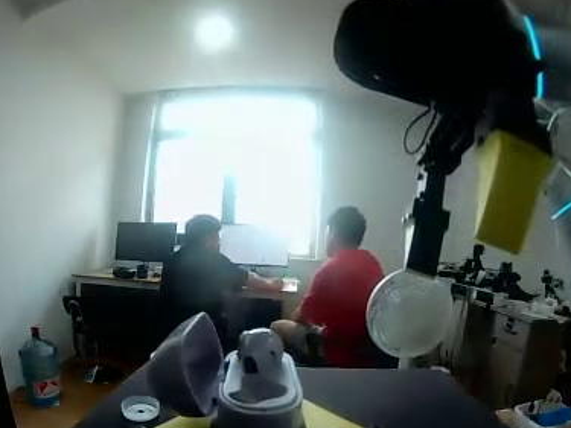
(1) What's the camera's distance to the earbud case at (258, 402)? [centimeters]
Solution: 7.8 centimeters
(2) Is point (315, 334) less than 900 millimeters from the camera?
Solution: No
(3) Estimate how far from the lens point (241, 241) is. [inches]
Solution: 104.2 inches
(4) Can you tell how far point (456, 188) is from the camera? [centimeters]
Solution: 268.5 centimeters
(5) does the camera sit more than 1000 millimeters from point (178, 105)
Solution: Yes
